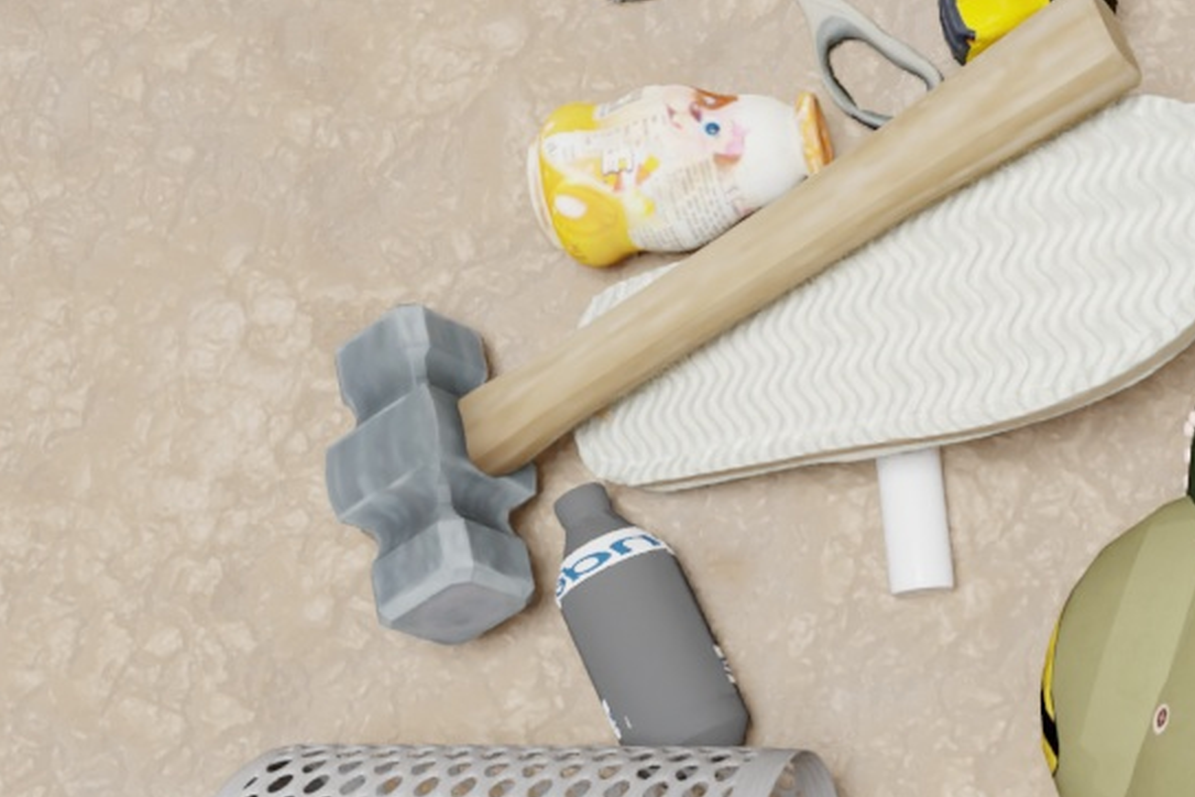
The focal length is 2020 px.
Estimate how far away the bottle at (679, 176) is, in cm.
75.1
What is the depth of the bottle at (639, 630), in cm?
71.8
